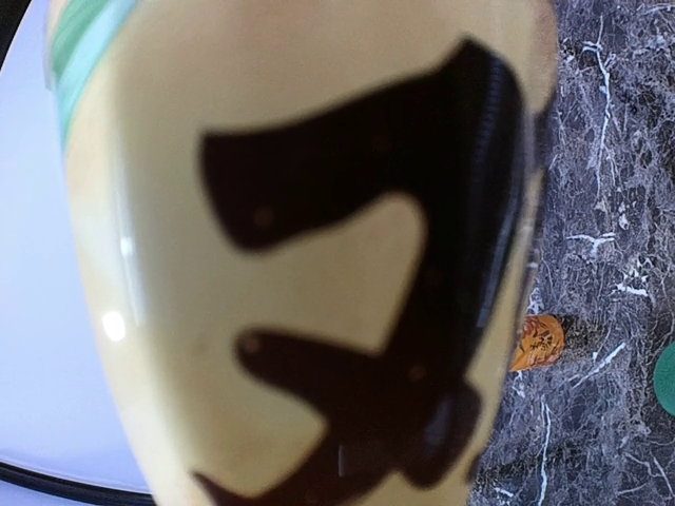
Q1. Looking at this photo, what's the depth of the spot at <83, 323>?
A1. About 511 millimeters.

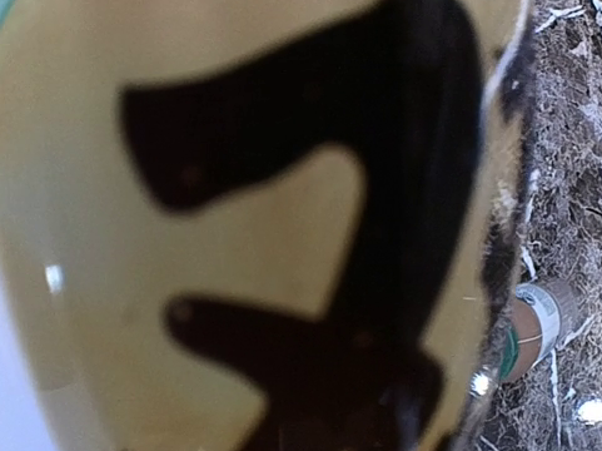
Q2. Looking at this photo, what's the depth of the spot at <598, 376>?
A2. About 265 millimeters.

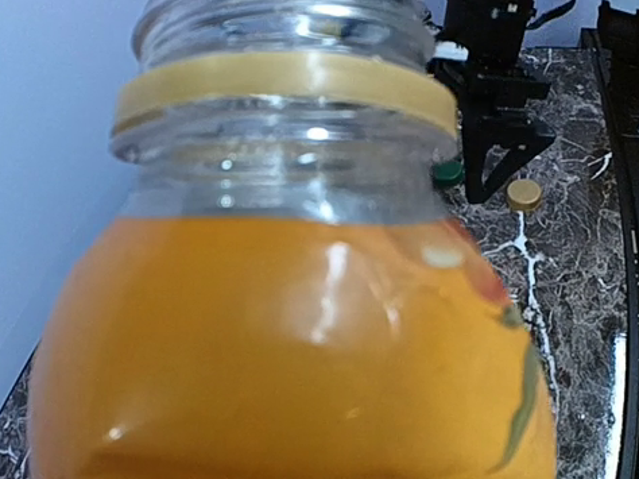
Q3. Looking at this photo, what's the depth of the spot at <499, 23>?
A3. About 261 millimeters.

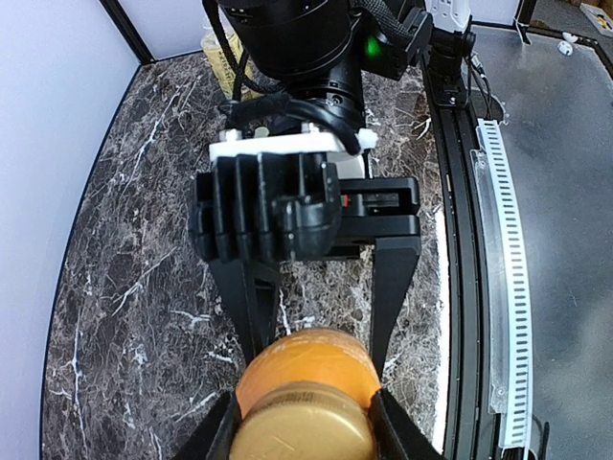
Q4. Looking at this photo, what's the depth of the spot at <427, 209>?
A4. About 465 millimeters.

